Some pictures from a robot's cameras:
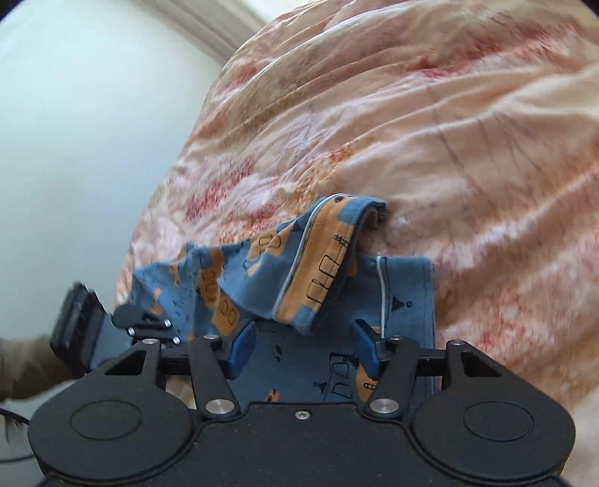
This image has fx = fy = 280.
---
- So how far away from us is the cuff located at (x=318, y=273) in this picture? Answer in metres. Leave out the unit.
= 0.180
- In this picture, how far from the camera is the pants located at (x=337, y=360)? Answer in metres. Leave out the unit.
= 0.186
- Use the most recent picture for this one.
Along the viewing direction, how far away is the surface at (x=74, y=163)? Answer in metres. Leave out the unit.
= 1.254
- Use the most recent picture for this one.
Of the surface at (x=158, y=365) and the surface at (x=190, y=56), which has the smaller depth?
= surface at (x=158, y=365)
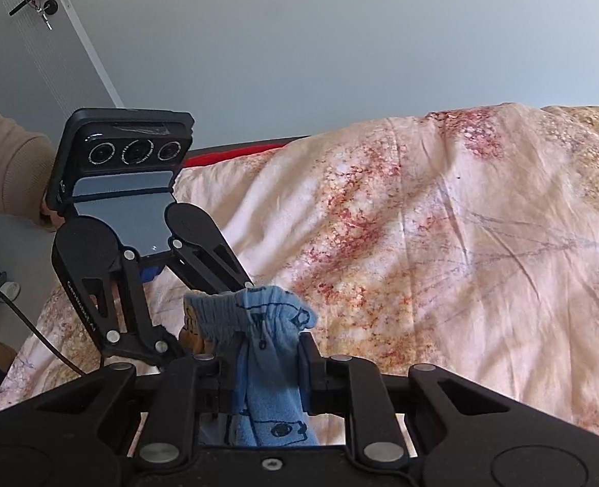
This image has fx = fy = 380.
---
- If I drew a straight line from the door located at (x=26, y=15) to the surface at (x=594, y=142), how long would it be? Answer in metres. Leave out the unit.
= 1.429
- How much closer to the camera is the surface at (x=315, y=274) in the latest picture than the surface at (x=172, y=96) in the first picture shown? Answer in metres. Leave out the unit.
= 1.433
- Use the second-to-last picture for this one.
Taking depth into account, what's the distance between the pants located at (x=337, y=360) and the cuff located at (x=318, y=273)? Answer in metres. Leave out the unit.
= 0.063
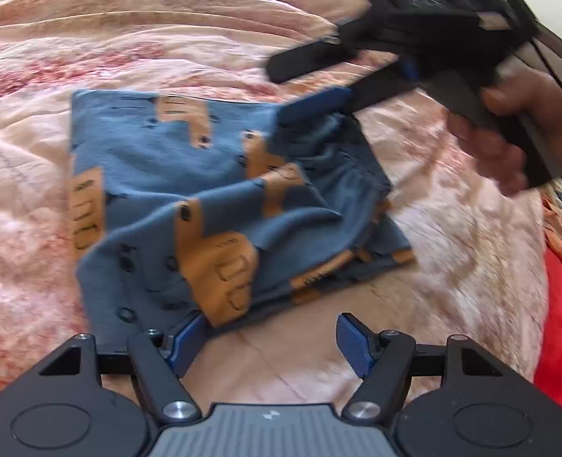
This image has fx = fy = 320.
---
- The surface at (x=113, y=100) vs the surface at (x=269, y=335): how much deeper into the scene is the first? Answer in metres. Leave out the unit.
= 0.031
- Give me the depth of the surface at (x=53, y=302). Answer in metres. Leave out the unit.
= 0.134
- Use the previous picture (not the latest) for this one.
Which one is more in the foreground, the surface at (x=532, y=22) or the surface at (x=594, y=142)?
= surface at (x=594, y=142)
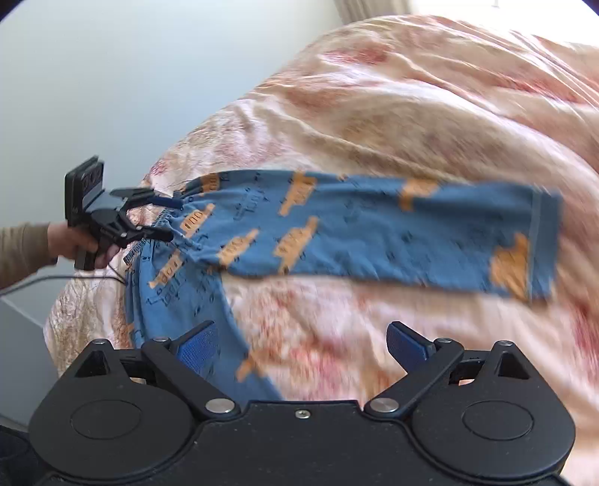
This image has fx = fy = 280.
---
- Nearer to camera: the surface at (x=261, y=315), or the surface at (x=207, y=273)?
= surface at (x=261, y=315)
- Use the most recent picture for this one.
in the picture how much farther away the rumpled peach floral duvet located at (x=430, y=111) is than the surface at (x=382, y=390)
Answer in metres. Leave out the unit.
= 0.121
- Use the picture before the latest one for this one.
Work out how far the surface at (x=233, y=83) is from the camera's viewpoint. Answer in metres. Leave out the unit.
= 0.316
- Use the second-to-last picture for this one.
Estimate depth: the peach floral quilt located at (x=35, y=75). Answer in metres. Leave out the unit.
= 0.248
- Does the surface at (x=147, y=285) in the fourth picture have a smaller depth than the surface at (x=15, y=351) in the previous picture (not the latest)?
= No
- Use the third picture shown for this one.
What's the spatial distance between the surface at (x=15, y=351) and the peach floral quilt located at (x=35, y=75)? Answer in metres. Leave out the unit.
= 0.314
